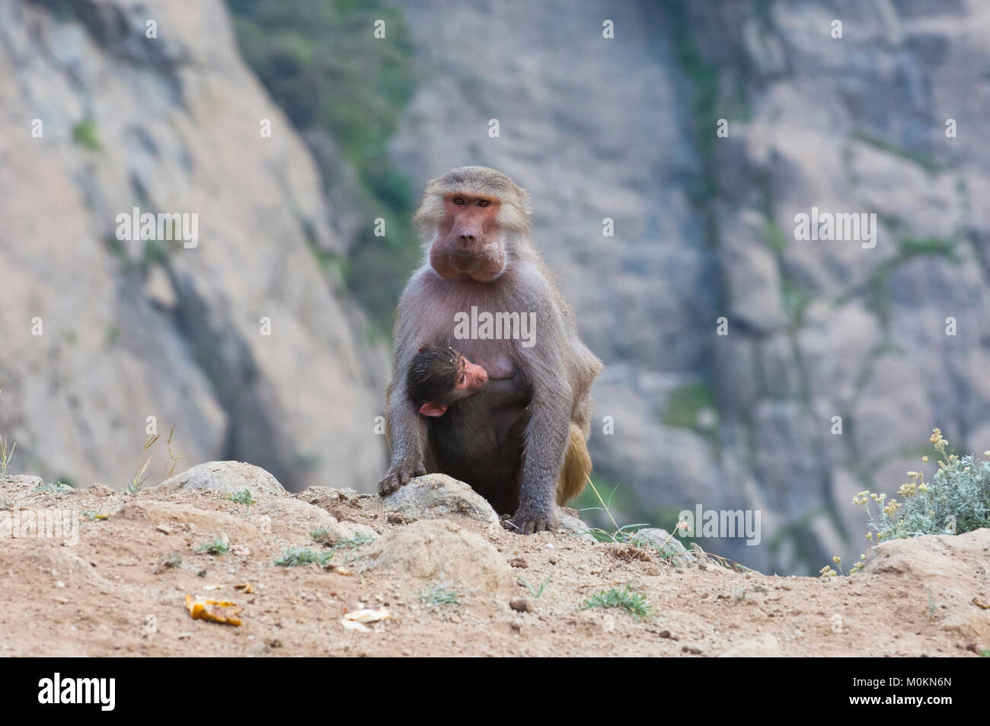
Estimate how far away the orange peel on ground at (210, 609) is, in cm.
329.5
